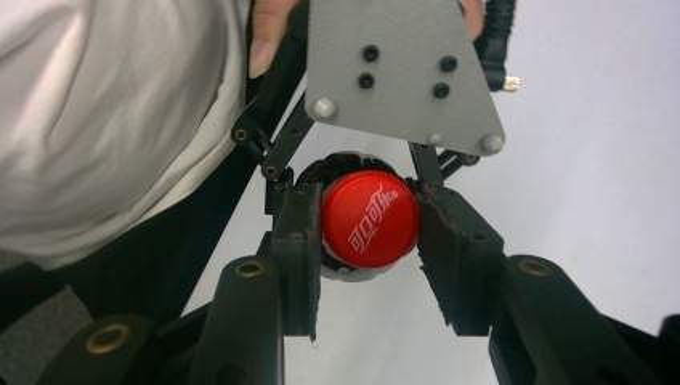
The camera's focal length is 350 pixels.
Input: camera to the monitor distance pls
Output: No monitor in this image
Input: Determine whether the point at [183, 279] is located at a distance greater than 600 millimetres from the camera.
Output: No
